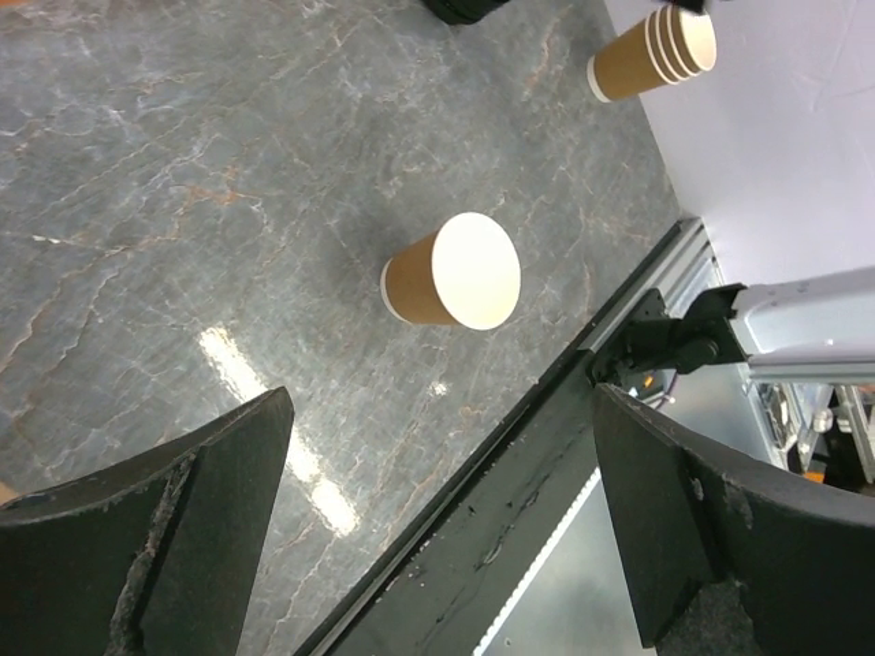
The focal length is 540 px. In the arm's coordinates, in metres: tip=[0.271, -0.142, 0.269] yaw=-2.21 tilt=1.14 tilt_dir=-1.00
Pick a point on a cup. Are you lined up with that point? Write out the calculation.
Cup: pixel (457, 276)
Spot straight below the gripper: (201, 402)
Error right in the image ≈ 0.150 m
Error up in the image ≈ 0.090 m
Image right, in the arm's axes = (cos(yaw), sin(yaw)) = (cos(-2.21), sin(-2.21)) = (-0.597, -0.803)
Image up, in the arm's axes = (-sin(yaw), cos(yaw)) = (0.803, -0.597)
Move = error right × image right + error up × image up = 0.150 × (-0.597, -0.803) + 0.090 × (0.803, -0.597) = (-0.017, -0.174) m
Goal = tip + move = (0.271, -0.142) + (-0.017, -0.174) = (0.254, -0.316) m
Distance to move = √((-0.017)² + (-0.174)²) = 0.175 m
Lined up (within 0.02 m)? 0.175 ≥ 0.02, so no
